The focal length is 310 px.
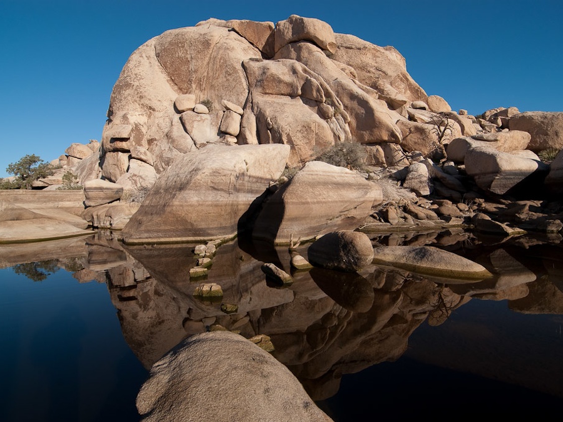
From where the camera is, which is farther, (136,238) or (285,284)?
(136,238)

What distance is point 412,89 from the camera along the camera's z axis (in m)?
30.5

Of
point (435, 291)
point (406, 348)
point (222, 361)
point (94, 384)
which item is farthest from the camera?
point (435, 291)

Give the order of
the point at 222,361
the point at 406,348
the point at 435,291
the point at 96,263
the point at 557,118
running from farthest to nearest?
the point at 557,118
the point at 96,263
the point at 435,291
the point at 406,348
the point at 222,361

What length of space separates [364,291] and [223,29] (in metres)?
28.4

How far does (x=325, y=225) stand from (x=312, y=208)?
1125mm

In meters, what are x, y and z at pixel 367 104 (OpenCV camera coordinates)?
(6.14, -7.59, 22.19)

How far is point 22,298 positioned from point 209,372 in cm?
581

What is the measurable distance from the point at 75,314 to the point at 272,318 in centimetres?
341

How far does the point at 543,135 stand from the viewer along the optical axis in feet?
68.7

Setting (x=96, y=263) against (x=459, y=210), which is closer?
(x=96, y=263)

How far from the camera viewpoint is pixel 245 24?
27.6 m

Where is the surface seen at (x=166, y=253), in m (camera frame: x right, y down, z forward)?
(-3.62, 1.33, 9.80)

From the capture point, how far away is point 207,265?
8025 millimetres

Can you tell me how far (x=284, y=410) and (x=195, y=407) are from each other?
2.04ft

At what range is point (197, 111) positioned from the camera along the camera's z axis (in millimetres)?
24235

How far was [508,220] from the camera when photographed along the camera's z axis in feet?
48.0

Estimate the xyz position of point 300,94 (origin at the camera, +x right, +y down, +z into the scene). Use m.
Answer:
(1.44, -8.68, 23.29)

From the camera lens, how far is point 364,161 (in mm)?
21276

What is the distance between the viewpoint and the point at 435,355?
383 cm

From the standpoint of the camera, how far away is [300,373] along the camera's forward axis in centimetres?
340

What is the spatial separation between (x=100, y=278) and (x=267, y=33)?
27.0m

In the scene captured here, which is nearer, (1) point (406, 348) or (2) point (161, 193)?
(1) point (406, 348)
